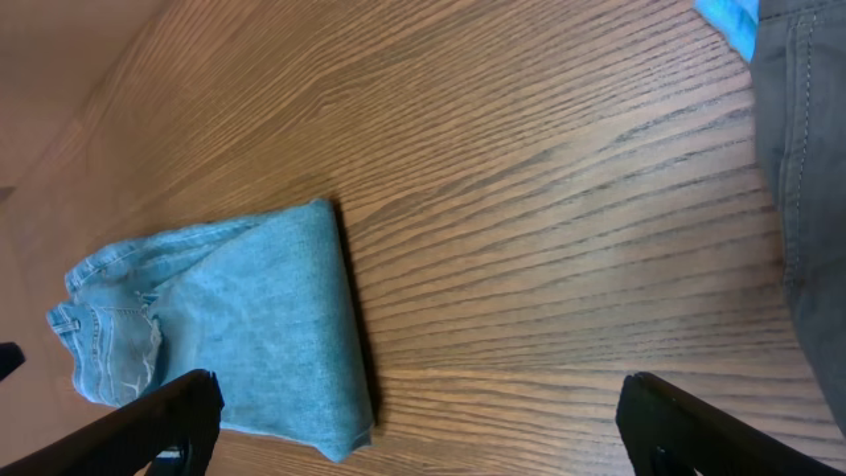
Query: Looking at a transparency of this image from its reverse side, is the denim located at (218, 296) to the right or left? Format: JSON
Result: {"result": "right"}
Query: To slip past the denim located at (218, 296) without contact, should the gripper travel along the right or left part of the frame? Format: JSON
Result: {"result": "right"}
